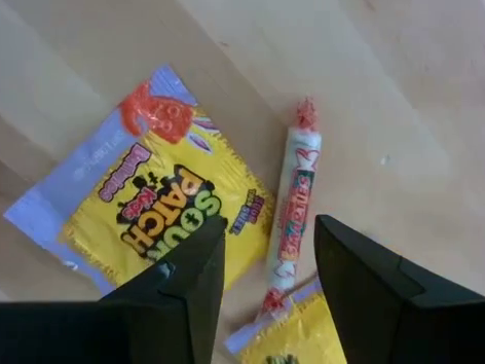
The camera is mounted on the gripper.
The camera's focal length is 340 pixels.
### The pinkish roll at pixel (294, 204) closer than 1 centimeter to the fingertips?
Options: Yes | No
No

